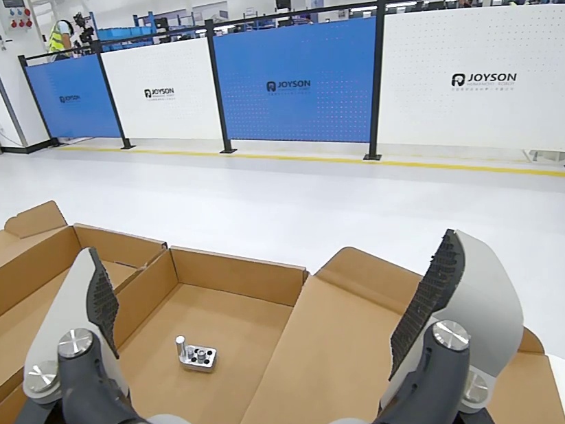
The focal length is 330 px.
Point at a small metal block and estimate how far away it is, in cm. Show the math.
Location: (197, 360)
Endpoints: (177, 349), (215, 363)
Size in pixels = sqrt((215 - 177)^2 + (363 - 349)^2) = 40 px
True size ≈ 4.7 cm
Distance = focal length * true size / size in pixels = 330 * 4.7 / 40 = 38.8 cm
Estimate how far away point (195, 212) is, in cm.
203.9
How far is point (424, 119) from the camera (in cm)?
214.0
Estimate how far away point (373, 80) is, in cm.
213.6
